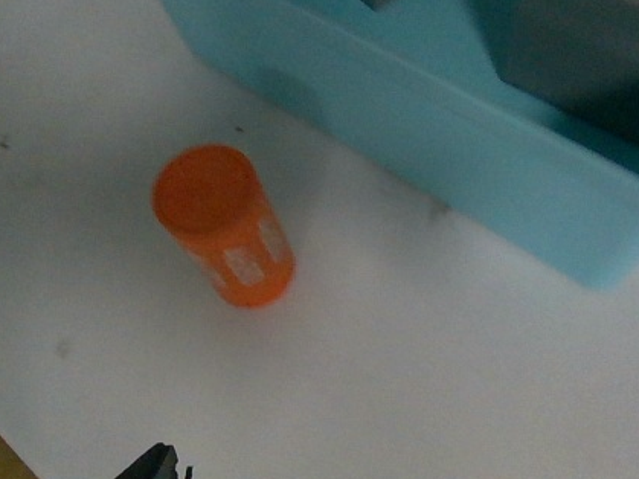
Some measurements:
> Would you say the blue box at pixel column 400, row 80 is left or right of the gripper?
right
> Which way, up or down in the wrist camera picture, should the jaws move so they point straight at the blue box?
up
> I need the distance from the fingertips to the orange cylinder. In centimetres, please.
17.2 cm
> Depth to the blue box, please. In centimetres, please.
24.3 cm
